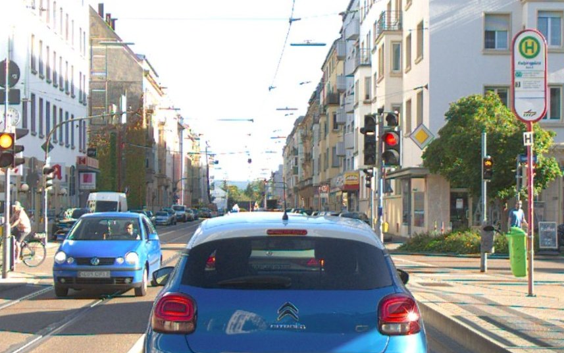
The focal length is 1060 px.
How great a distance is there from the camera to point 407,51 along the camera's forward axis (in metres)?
56.7

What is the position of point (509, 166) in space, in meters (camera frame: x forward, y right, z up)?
(39.75, 8.49, 0.33)

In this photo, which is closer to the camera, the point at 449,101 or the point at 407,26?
the point at 449,101

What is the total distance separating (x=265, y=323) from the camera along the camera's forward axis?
5860 millimetres

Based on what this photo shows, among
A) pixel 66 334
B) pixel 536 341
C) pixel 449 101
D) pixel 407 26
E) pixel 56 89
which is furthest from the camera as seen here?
pixel 56 89

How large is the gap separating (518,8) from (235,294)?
150 feet

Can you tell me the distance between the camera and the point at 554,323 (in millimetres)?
11668

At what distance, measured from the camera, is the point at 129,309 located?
16301 millimetres

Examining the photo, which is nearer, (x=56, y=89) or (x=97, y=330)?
(x=97, y=330)

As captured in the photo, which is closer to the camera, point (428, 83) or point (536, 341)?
point (536, 341)

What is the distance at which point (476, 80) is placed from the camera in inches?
1949

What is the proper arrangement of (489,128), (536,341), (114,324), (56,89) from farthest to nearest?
(56,89), (489,128), (114,324), (536,341)

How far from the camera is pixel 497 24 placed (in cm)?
4990

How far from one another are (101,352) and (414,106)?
144ft

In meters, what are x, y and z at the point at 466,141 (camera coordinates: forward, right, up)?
(39.49, 6.87, 1.22)

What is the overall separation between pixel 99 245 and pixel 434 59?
32920 millimetres

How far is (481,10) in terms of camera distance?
49.6 meters

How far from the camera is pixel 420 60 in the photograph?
51.6 meters

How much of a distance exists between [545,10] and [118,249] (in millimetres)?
34627

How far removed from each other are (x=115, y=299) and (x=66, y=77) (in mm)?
51246

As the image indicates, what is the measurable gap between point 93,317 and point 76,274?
3271 mm

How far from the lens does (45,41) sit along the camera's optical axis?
2400 inches

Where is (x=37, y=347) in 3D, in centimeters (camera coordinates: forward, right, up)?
(1195, -275, -184)
